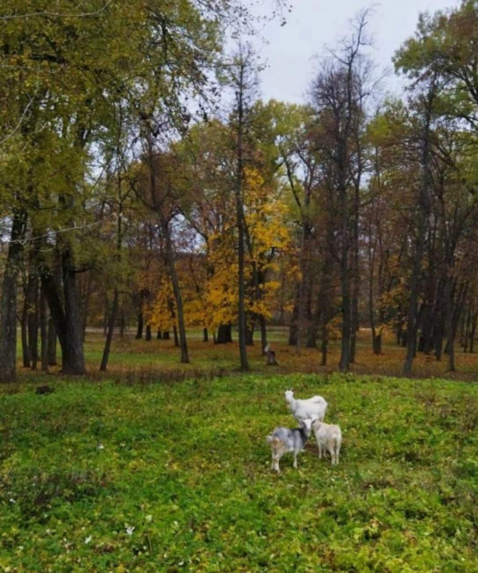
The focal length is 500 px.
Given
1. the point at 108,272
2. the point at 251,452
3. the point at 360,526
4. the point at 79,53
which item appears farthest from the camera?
the point at 108,272

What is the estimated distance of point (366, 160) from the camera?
91.9ft

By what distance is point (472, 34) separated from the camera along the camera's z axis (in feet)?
62.3

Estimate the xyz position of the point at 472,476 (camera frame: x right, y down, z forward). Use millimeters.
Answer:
(3147, 2566, 6773)

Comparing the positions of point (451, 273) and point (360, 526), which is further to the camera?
point (451, 273)

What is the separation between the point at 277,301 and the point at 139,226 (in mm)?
11081

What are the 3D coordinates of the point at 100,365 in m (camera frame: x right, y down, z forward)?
(-7.19, 4.09, 26.00)

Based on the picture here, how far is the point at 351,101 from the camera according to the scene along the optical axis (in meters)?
21.0

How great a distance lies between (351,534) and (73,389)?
1054cm

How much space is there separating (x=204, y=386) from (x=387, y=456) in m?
6.85

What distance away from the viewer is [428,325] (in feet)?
114

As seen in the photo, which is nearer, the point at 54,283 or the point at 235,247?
the point at 54,283

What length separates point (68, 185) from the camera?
49.2 feet

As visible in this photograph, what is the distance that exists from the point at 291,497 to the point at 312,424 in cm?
219

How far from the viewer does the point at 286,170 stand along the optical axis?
3734cm

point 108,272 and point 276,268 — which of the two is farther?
point 276,268

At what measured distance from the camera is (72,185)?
605 inches

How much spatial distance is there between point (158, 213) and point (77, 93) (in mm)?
17658

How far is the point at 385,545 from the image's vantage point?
188 inches

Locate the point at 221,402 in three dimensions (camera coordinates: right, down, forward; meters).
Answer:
(-0.42, 2.80, 12.16)

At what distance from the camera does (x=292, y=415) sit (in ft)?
33.0

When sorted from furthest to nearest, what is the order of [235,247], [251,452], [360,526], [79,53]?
[235,247] > [251,452] > [79,53] > [360,526]

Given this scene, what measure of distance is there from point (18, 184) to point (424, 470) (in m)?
10.2
